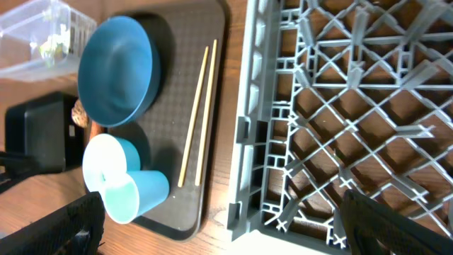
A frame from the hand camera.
Of the cup at (110, 155) and the grey rack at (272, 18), the one closer to the gripper's fingertips is the grey rack.
Measured against the claw, the black rectangular tray at (182, 25) lies left.
For the fingertips to be even with the black rectangular tray at (182, 25), the arm must advance thirty-seven centimetres.
